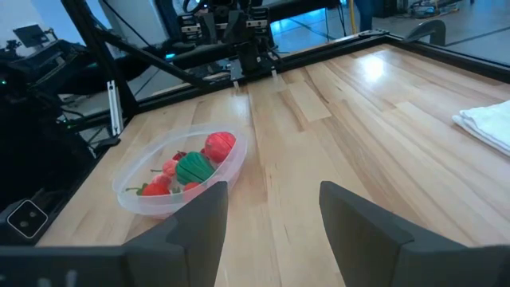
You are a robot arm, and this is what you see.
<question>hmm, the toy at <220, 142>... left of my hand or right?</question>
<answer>Left</answer>
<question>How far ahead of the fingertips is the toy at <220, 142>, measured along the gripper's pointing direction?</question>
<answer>24.2 centimeters</answer>
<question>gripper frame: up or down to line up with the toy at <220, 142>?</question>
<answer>Down</answer>
